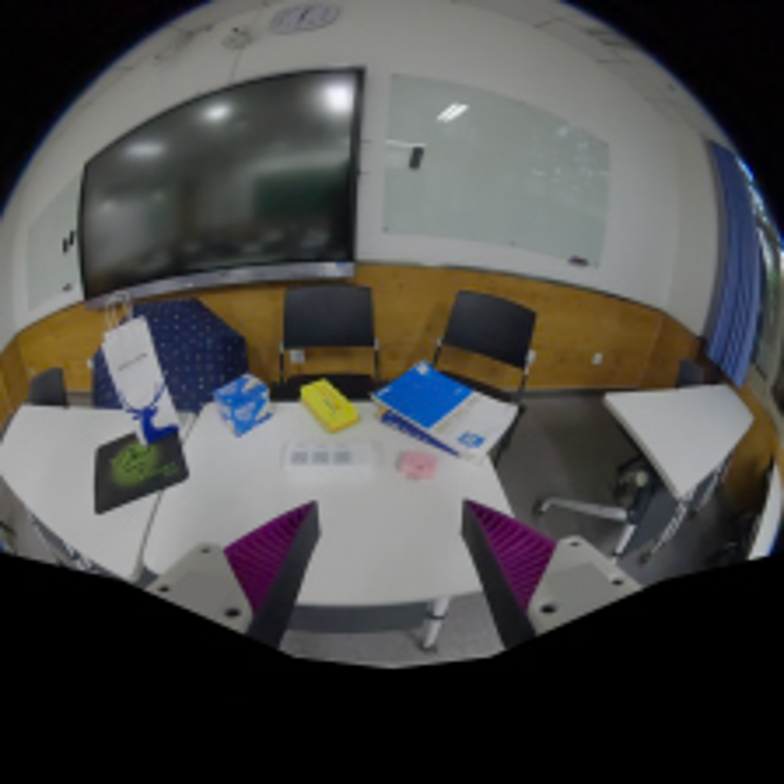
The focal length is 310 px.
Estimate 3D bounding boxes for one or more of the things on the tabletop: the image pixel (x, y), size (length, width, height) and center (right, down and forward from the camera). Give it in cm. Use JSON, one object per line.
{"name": "white power strip", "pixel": [351, 456], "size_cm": [18.0, 6.7, 2.8], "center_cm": [-12.3, 13.9, 59.7]}
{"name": "pink sticky note pad", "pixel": [414, 463], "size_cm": [7.6, 5.6, 1.9], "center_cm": [5.2, 14.8, 61.4]}

